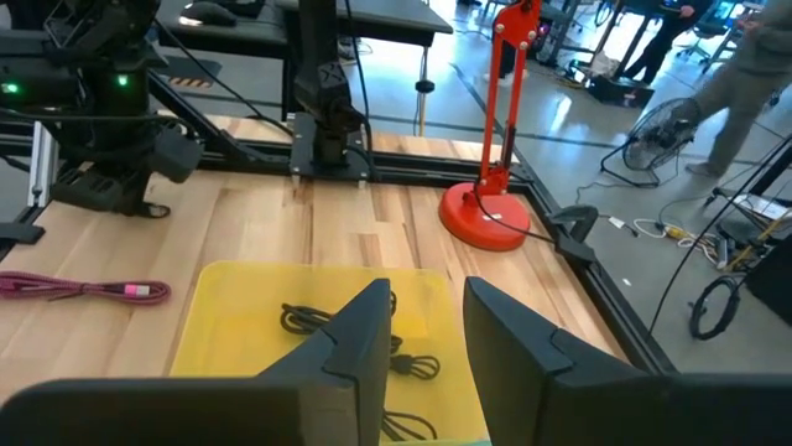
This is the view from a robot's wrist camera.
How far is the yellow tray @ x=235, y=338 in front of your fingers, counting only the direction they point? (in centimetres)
Approximately 25.1 cm
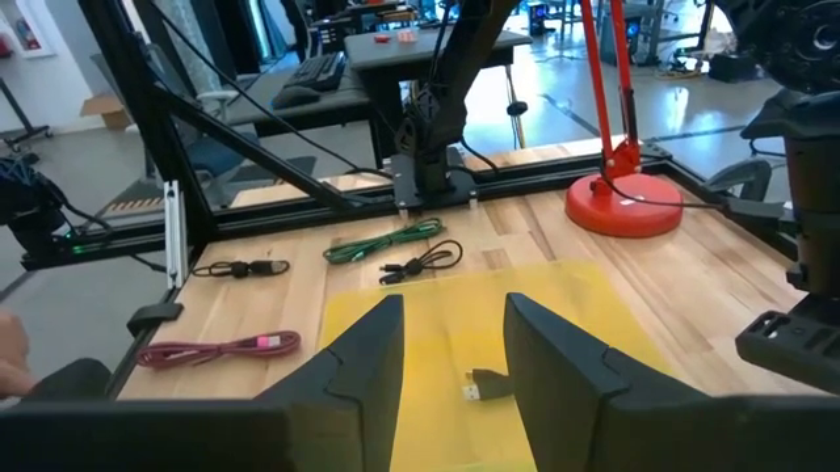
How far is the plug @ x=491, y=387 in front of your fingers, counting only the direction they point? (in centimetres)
Approximately 20.0 cm
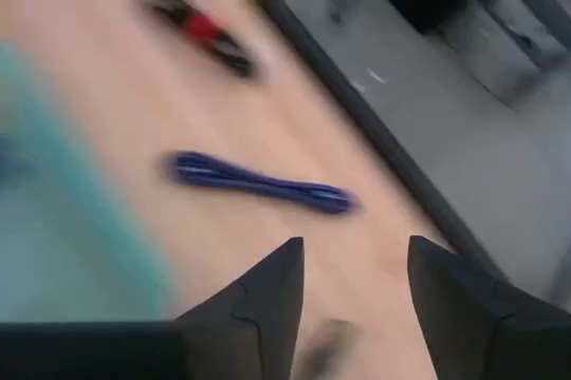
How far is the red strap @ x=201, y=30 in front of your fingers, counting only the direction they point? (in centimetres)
Approximately 25.6 cm
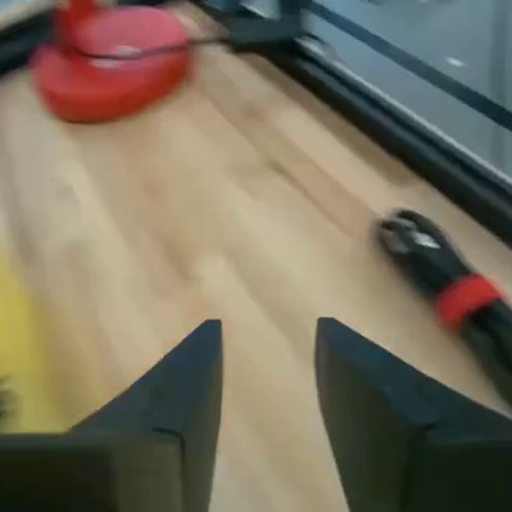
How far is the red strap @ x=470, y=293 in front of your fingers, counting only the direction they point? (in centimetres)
Approximately 10.0 cm
